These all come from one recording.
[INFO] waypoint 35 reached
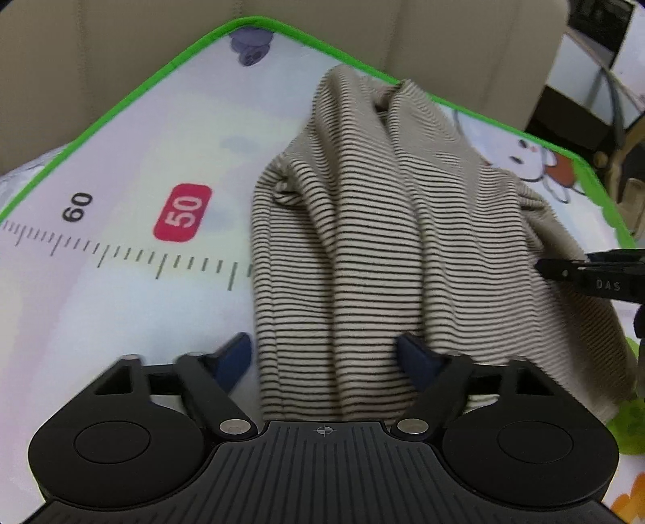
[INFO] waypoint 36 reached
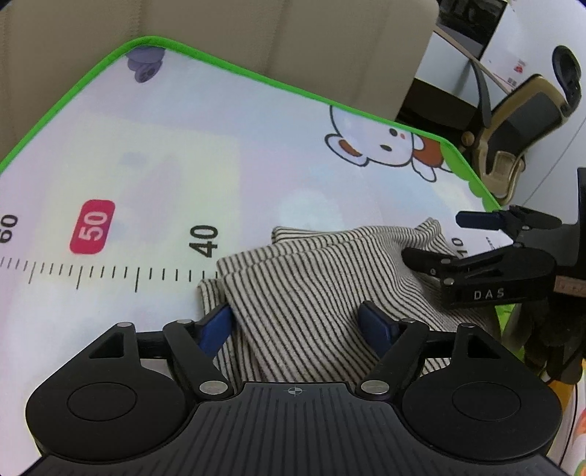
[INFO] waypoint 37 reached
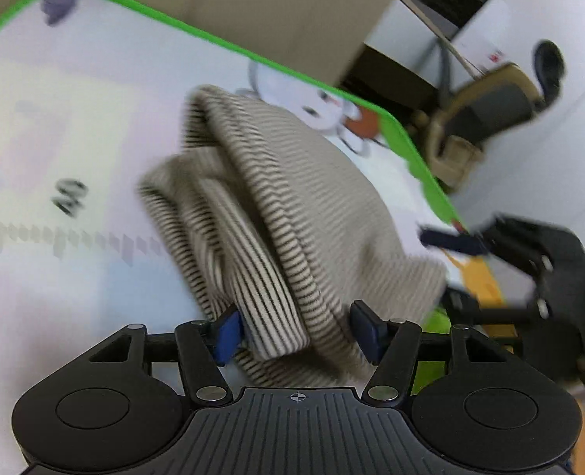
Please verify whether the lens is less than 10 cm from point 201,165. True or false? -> False
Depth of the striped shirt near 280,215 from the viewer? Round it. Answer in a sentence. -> The striped shirt near 280,215 has a depth from the camera of 12 cm.
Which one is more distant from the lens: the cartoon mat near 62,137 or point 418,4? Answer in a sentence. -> In terms of distance to the camera, between the cartoon mat near 62,137 and point 418,4 the larger belongs to point 418,4.
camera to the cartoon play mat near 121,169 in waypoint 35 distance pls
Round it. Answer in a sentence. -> Seen from the camera, the cartoon play mat near 121,169 in waypoint 35 lies at a depth of 21 cm.
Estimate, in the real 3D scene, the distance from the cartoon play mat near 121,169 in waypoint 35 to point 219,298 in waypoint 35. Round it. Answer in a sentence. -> The distance separating the cartoon play mat near 121,169 in waypoint 35 and point 219,298 in waypoint 35 is roughly 16 cm.
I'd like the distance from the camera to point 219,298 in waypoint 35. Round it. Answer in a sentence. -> Measured from the camera, point 219,298 in waypoint 35 is 18 cm away.
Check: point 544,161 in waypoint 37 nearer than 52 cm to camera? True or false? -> False
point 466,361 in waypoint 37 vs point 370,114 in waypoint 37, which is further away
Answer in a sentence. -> From the camera's viewpoint, the farther of point 466,361 in waypoint 37 and point 370,114 in waypoint 37 is point 370,114 in waypoint 37.
